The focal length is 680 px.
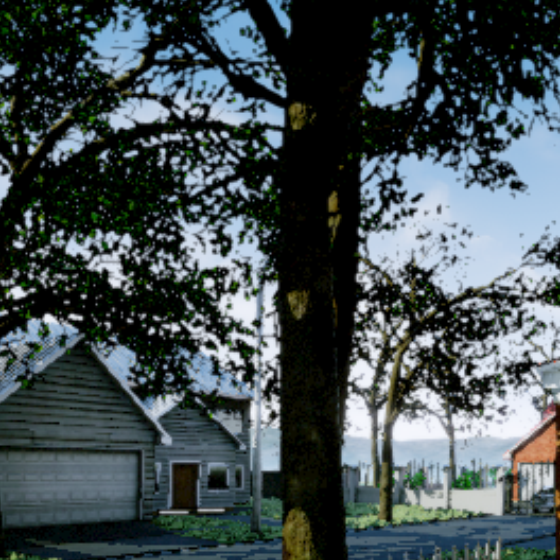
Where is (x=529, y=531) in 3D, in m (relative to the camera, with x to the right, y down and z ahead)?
(9.40, 9.46, 23.38)

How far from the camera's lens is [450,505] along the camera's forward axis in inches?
1370

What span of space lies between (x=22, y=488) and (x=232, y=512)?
12.7m

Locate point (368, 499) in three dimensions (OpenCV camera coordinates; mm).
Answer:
(5185, 13142, 38812)

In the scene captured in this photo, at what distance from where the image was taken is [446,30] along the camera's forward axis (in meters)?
18.2

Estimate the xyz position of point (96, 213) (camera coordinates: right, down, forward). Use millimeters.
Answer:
(-3379, -1086, 14547)

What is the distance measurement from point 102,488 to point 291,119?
2043cm

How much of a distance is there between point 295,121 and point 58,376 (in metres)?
19.4

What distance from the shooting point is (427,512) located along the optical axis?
106ft

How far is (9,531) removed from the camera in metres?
20.5

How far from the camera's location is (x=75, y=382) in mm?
23305

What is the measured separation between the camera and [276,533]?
897 inches

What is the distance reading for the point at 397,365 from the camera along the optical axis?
30.1 m

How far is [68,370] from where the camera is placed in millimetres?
23266

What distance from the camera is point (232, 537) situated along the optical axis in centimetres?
2172
